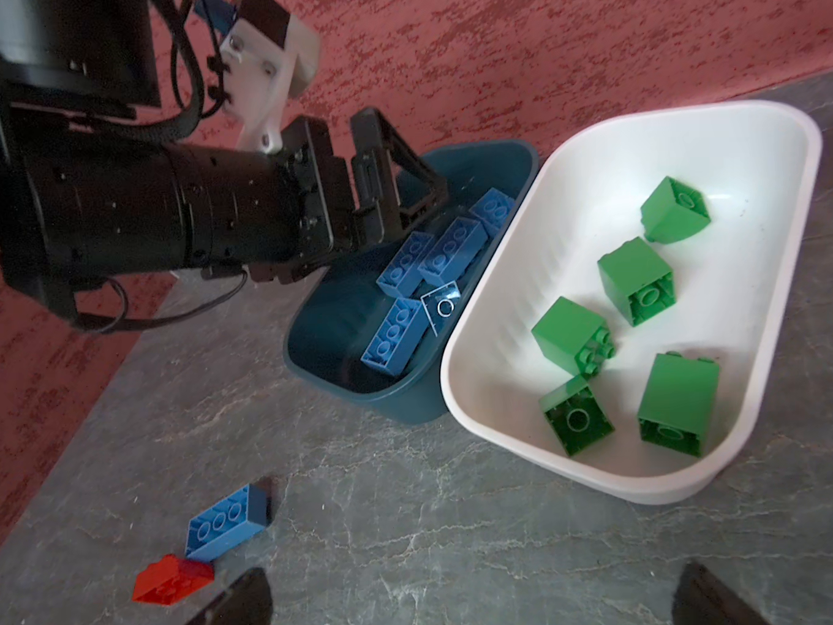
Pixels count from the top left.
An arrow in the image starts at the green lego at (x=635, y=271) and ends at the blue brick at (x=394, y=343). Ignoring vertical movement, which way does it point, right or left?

Left.

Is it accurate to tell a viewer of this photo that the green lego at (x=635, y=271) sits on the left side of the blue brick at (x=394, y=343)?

No.

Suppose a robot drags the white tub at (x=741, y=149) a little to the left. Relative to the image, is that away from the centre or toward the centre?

Toward the centre.

